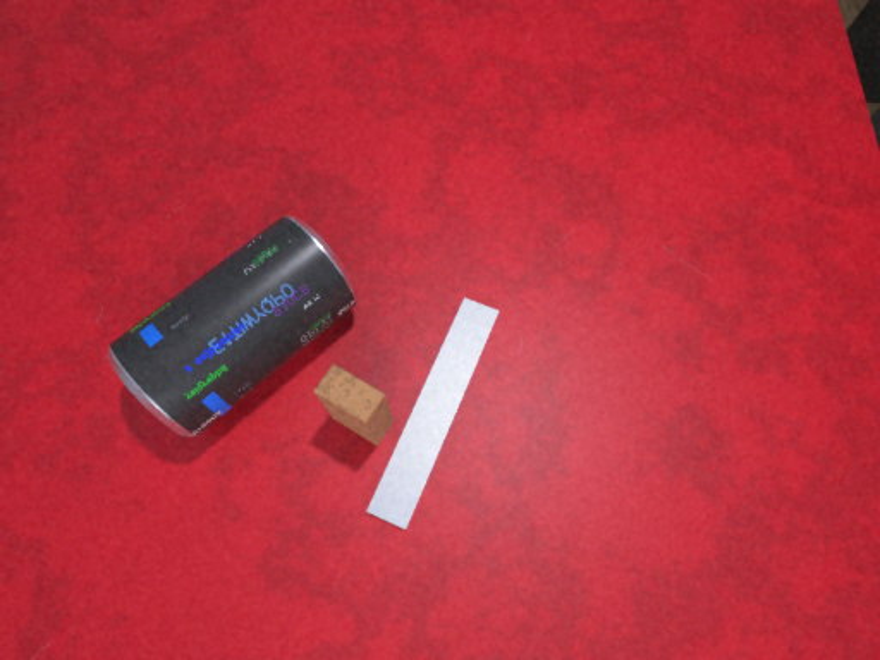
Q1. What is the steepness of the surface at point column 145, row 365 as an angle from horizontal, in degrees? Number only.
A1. 8

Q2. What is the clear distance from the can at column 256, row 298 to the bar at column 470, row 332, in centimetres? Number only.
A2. 5.8

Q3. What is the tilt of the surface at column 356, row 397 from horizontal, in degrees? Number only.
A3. 0

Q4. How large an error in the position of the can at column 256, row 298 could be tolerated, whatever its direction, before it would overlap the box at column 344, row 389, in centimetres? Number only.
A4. 3.1

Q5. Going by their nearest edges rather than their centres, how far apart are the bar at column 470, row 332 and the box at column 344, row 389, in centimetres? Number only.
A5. 0.8

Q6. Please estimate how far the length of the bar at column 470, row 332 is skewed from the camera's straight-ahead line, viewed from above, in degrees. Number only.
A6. 23

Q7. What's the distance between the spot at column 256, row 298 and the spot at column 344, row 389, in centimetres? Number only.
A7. 6.7

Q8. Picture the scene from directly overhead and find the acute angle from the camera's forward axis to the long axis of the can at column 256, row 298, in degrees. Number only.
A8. 46

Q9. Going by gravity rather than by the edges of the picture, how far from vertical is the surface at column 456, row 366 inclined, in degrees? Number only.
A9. 90

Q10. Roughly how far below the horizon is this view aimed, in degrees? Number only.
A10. 67

